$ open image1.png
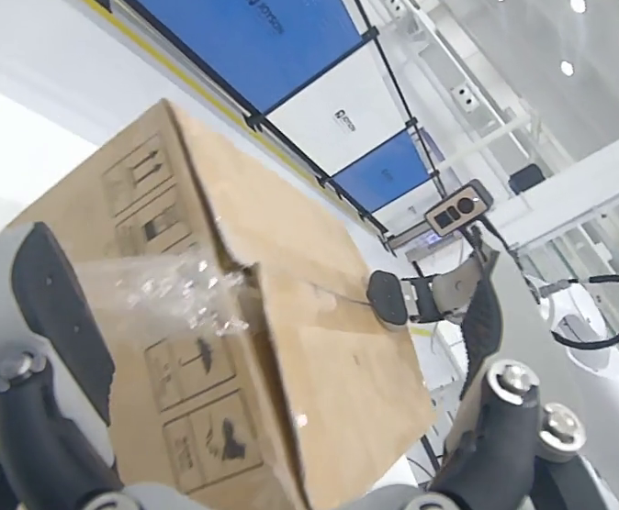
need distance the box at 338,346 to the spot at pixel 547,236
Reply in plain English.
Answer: The vector from the box at 338,346 to the spot at pixel 547,236 has a length of 5.96 metres.
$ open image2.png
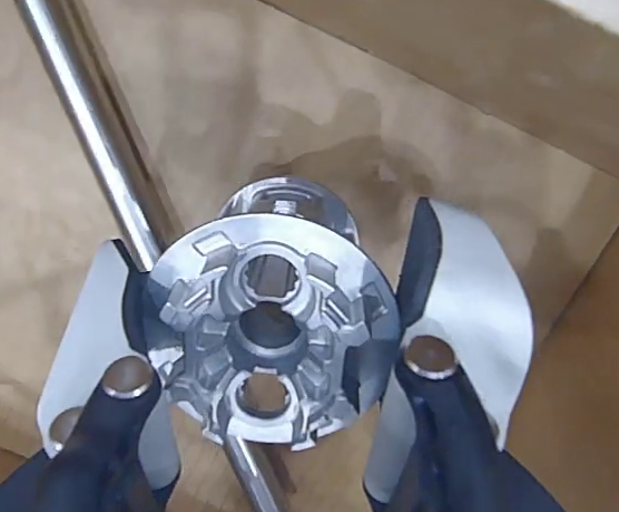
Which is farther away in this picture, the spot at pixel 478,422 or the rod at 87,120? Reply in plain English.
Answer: Of the spot at pixel 478,422 and the rod at 87,120, the one farther from the camera is the rod at 87,120.
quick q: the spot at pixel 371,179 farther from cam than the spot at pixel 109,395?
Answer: yes
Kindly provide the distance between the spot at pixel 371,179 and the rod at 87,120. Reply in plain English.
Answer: distance from the spot at pixel 371,179 to the rod at 87,120 is roughly 0.10 metres
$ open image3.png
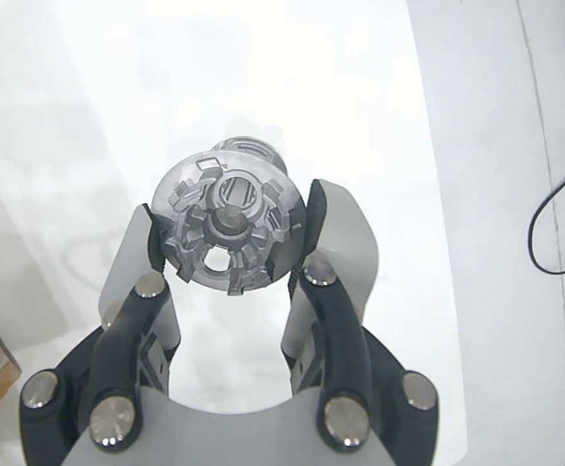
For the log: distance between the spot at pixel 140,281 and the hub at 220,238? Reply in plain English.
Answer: A straight line from the spot at pixel 140,281 to the hub at 220,238 would be 0.03 metres long.
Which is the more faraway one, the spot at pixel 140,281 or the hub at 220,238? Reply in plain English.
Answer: Of the spot at pixel 140,281 and the hub at 220,238, the camera is farther from the hub at 220,238.
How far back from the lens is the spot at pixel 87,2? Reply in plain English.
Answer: In this image, the depth of the spot at pixel 87,2 is roughly 0.16 metres.
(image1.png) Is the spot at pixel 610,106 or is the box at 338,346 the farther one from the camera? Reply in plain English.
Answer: Of the spot at pixel 610,106 and the box at 338,346, the one sitting further away is the spot at pixel 610,106.
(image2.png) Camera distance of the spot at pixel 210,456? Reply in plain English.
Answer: The picture puts the spot at pixel 210,456 at a depth of 0.24 metres.
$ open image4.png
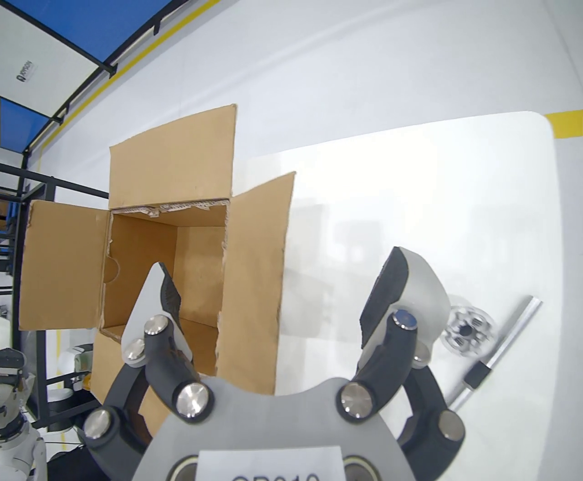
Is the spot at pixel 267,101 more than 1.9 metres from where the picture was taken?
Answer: no
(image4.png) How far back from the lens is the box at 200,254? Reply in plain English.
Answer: The picture puts the box at 200,254 at a depth of 0.49 metres.
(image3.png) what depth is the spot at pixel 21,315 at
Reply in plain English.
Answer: Looking through the camera, the spot at pixel 21,315 is about 0.25 metres away.
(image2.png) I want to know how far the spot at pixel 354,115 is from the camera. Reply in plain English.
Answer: In camera coordinates, the spot at pixel 354,115 has a depth of 0.18 metres.
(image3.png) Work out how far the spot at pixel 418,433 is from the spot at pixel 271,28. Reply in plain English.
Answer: In the real scene, the spot at pixel 418,433 and the spot at pixel 271,28 are separated by 0.19 metres, point to point.
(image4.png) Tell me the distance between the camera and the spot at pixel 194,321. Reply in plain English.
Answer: The camera depth at the spot at pixel 194,321 is 0.48 metres.
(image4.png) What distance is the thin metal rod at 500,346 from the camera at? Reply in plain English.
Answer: Measured from the camera, the thin metal rod at 500,346 is 0.25 metres away.
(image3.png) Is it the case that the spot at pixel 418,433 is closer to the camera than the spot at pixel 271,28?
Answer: yes
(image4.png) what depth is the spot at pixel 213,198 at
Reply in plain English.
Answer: Judging by eye, the spot at pixel 213,198 is 0.28 metres from the camera.
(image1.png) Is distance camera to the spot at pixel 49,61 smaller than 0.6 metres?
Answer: no
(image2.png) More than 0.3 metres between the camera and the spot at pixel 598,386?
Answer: no
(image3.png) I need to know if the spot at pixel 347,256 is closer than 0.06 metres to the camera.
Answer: no
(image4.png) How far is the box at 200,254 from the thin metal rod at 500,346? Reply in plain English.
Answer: The Euclidean distance from the box at 200,254 to the thin metal rod at 500,346 measures 0.52 metres.
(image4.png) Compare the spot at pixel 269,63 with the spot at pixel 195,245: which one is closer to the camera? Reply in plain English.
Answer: When the spot at pixel 269,63 and the spot at pixel 195,245 are compared by distance to the camera, the closer is the spot at pixel 195,245.
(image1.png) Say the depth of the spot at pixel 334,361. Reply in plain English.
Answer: Judging by eye, the spot at pixel 334,361 is 0.27 metres from the camera.
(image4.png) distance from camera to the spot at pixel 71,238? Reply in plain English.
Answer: Judging by eye, the spot at pixel 71,238 is 0.38 metres from the camera.
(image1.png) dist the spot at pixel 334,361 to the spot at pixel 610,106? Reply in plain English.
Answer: The distance of the spot at pixel 334,361 from the spot at pixel 610,106 is about 7.28 metres.
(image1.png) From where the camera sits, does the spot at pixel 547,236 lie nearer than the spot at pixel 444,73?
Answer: yes
